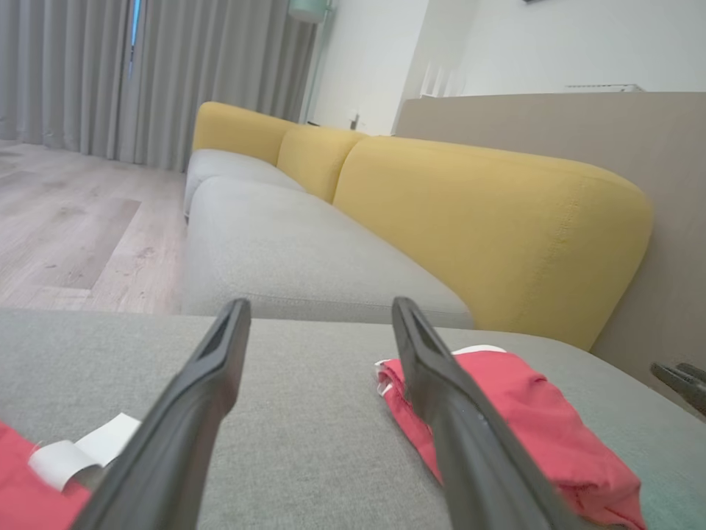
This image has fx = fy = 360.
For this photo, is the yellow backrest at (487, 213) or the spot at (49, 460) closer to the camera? the spot at (49, 460)
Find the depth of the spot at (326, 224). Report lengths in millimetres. approximately 1018 millimetres
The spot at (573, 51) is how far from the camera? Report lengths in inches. approximately 54.2 inches
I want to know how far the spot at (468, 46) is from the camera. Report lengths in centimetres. approximately 188.2 centimetres
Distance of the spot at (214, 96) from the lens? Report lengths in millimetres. approximately 3122 millimetres
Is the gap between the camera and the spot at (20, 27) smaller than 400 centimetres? yep
